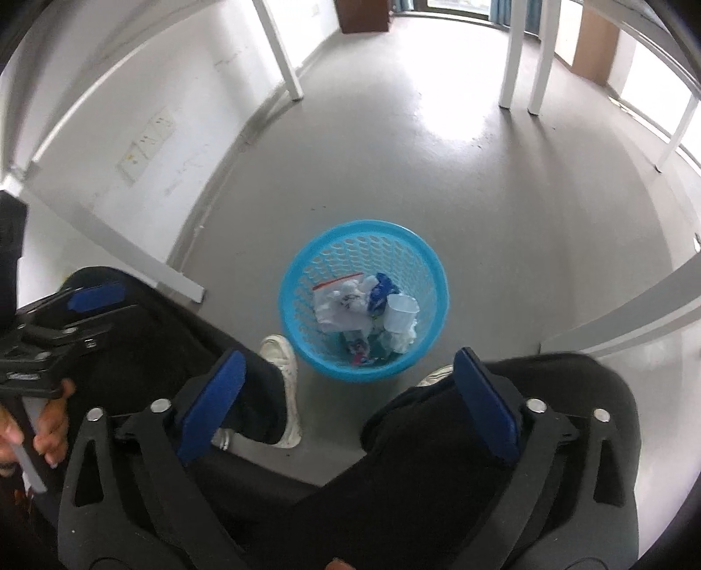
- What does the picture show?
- A blue perforated basket with some trash in it sits on a grey floor between a person's legs, with gripper jaws in the foreground and white table legs around.
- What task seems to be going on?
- Probably putting trash in a basket
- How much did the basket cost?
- I can't tell the basket's price from the photo.
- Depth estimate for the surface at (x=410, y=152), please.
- 87.1 cm
